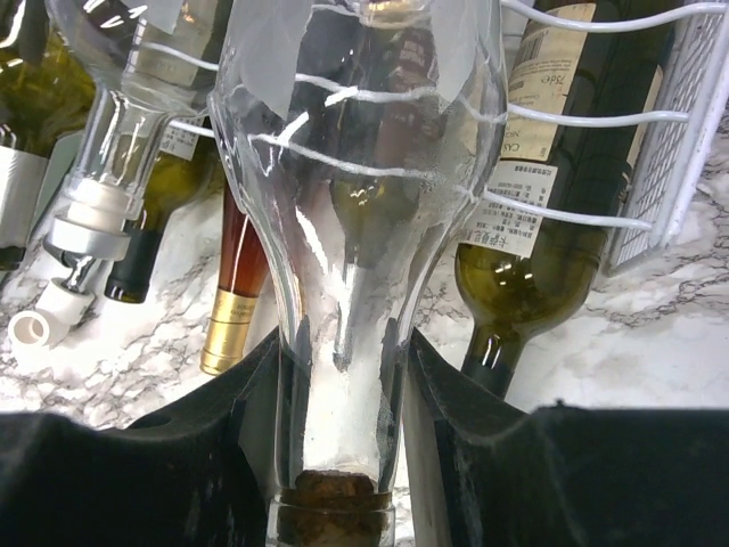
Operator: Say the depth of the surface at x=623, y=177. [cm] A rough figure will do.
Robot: 22
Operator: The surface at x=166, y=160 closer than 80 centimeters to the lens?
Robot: Yes
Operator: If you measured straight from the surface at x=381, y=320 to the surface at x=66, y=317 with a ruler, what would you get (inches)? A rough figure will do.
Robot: 15
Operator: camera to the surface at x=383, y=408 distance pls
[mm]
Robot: 114
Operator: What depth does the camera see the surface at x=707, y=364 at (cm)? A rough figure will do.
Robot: 25
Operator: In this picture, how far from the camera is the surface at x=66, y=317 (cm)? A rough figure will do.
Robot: 39
